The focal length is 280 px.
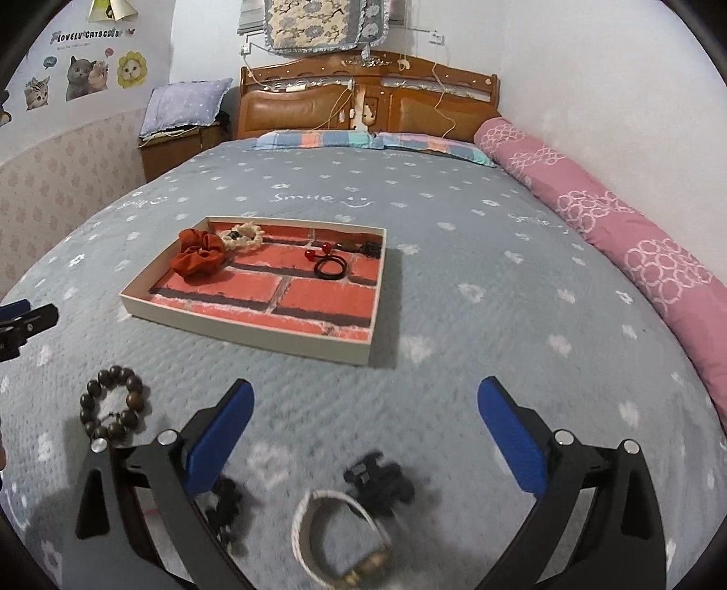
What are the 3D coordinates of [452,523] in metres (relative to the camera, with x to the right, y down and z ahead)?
(0.063, 0.164, 0.146)

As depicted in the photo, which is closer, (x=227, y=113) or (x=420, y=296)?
(x=420, y=296)

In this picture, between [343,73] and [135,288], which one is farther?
[343,73]

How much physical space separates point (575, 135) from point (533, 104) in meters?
0.454

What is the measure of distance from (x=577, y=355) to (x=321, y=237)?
415 mm

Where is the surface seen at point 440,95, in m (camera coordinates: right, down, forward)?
(0.500, -1.328, 1.437)

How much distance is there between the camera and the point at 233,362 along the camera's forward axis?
0.824ft

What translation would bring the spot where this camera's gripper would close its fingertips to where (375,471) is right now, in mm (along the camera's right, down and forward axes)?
(6, 71, 20)

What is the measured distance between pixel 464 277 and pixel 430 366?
17.7 cm

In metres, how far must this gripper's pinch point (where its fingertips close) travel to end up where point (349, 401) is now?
0.118

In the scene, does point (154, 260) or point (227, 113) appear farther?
point (227, 113)

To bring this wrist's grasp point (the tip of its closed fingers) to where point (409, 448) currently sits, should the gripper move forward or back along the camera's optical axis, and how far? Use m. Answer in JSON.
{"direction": "forward", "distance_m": 0.071}

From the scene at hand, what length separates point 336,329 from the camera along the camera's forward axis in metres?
0.298

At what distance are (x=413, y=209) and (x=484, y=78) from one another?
168.3 cm

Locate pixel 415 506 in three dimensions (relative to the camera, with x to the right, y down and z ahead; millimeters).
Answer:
(37, 152, 160)

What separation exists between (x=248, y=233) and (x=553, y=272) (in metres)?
0.539

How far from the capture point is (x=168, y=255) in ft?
1.167

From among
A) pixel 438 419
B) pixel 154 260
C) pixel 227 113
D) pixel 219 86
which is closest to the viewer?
pixel 438 419

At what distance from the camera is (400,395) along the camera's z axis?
9.43 inches

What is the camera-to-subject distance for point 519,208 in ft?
2.351

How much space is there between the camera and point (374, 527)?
0.144m

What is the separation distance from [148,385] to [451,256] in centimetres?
45.5

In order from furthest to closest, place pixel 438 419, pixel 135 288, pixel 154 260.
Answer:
pixel 154 260 → pixel 135 288 → pixel 438 419

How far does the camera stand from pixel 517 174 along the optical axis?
1024 millimetres

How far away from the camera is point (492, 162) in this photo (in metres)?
1.263

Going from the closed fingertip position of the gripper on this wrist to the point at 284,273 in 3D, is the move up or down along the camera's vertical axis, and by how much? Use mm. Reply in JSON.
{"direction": "up", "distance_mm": 69}

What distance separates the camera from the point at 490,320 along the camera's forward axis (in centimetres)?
32.2
